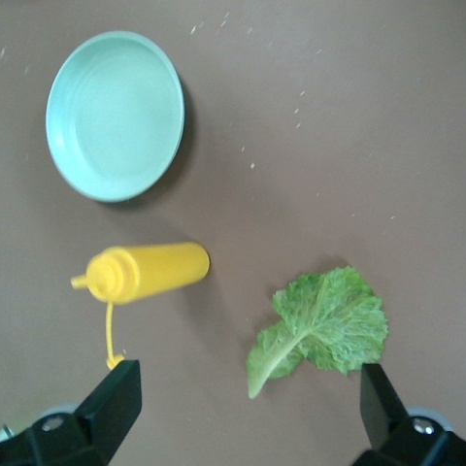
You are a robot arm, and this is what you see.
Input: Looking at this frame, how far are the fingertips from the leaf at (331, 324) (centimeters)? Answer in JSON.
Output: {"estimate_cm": 23.6}
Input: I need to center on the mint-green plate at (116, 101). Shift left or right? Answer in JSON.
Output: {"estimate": "left"}
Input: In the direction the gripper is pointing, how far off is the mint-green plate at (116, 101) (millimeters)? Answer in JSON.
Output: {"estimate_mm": 334}
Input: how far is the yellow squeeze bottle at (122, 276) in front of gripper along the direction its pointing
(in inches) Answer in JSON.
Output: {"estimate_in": 5.7}
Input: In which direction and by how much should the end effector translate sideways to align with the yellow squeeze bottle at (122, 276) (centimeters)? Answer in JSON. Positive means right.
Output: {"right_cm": -11.5}
